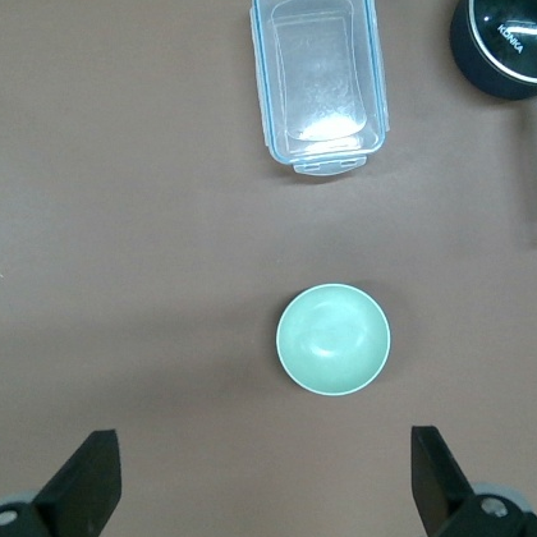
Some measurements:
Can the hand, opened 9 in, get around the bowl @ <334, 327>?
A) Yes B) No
A
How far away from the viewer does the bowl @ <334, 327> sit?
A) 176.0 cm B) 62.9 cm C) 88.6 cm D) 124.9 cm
B
